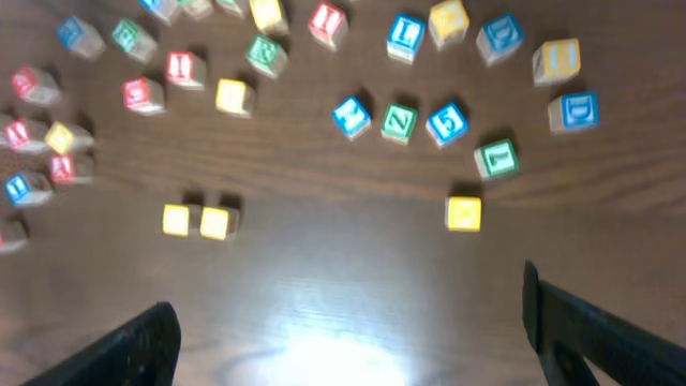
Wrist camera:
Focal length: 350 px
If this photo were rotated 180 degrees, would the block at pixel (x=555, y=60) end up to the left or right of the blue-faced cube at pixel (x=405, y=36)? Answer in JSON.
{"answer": "left"}
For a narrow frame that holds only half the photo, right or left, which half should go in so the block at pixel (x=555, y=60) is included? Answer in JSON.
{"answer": "right"}
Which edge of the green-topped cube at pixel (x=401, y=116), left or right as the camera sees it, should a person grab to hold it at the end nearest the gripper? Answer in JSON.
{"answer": "left"}
